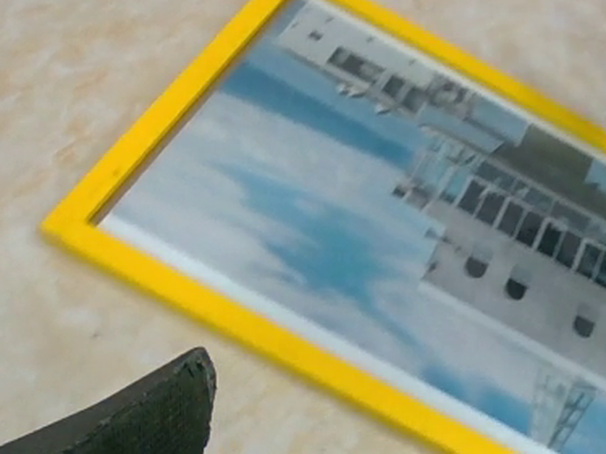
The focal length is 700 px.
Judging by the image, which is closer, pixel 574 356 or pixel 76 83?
pixel 574 356

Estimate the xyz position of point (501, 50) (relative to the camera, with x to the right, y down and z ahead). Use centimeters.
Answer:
(19.1, -16.9, 66.0)

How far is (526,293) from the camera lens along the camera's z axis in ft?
1.712

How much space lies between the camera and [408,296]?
0.508 meters

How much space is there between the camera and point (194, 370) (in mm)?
137

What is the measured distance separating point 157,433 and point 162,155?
0.440 m

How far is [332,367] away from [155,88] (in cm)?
26.5

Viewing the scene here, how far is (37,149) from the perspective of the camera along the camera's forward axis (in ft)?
1.758

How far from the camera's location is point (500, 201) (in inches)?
22.11

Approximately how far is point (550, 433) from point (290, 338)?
0.195 metres

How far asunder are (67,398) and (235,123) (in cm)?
23.7

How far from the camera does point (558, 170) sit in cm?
58.7

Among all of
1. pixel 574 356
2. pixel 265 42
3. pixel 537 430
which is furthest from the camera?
pixel 265 42

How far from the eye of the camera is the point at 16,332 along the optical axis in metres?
0.465

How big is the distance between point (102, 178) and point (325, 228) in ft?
0.519

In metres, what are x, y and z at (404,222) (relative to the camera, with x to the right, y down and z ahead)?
(0.080, -0.004, 0.540)

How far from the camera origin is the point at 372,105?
1.947 ft

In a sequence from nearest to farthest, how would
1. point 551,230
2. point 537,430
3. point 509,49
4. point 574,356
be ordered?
point 537,430 → point 574,356 → point 551,230 → point 509,49

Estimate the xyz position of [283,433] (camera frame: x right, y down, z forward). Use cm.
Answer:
(-1.2, 13.3, 45.0)

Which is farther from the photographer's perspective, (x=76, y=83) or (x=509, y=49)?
(x=509, y=49)

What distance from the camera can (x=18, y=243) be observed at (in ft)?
1.631

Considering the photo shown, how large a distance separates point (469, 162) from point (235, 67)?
0.678ft

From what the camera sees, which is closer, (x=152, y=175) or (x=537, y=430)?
(x=537, y=430)
